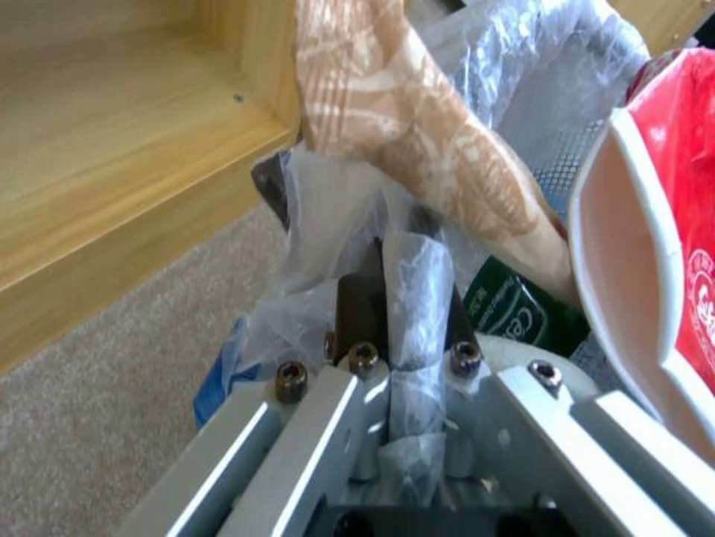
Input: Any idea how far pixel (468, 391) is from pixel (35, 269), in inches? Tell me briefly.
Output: The distance separating pixel (468, 391) and pixel (35, 269) is roughly 14.1 inches.
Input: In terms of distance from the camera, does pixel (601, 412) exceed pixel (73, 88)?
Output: no
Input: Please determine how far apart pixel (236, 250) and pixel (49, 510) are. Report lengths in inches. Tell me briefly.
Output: From pixel (236, 250) to pixel (49, 510) it is 10.5 inches.
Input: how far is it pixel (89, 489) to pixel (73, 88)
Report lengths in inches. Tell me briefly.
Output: The segment joining pixel (89, 489) and pixel (73, 88) has a length of 12.2 inches.
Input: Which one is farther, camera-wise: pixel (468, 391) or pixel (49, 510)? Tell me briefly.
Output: Of pixel (468, 391) and pixel (49, 510), the more remote from the camera is pixel (49, 510).
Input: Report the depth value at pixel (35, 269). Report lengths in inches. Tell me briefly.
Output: From where the picture was taken, pixel (35, 269) is about 11.7 inches away.
